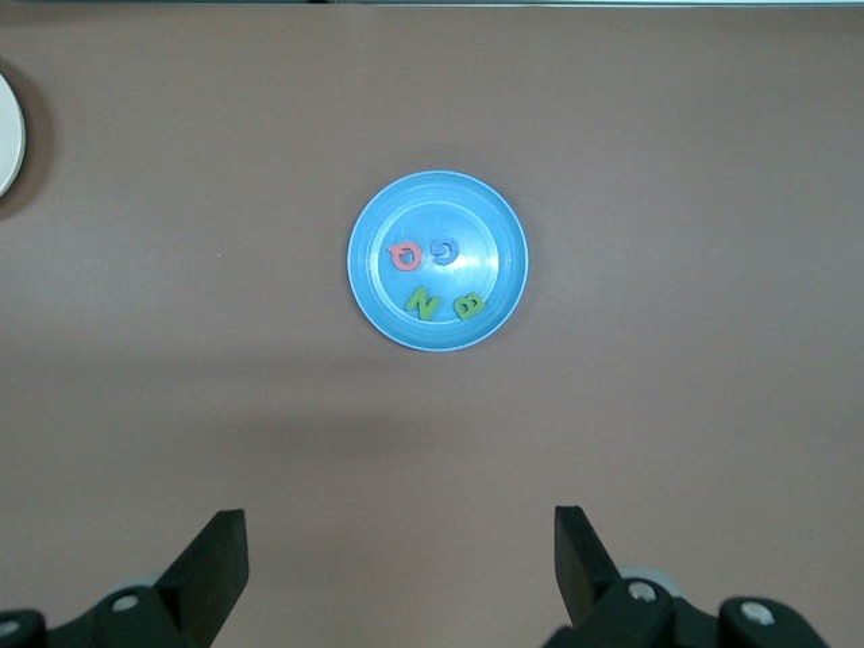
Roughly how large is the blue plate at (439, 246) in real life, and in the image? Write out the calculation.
Real size ≈ 19.7 cm
Edges: (398, 181), (478, 341)
Apparent size = sqrt((478 - 398)^2 + (341 - 181)^2) = 179 px
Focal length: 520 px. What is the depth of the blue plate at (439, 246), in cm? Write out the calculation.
Distance = focal length * real size / apparent size = 520 * 19.7 / 179 = 57.2 cm
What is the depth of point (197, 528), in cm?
61.2
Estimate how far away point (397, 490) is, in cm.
60.8
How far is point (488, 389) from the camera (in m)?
0.602
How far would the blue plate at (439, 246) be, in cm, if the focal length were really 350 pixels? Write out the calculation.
Distance = focal length * real size / apparent size = 350 * 19.7 / 179 = 38.5 cm
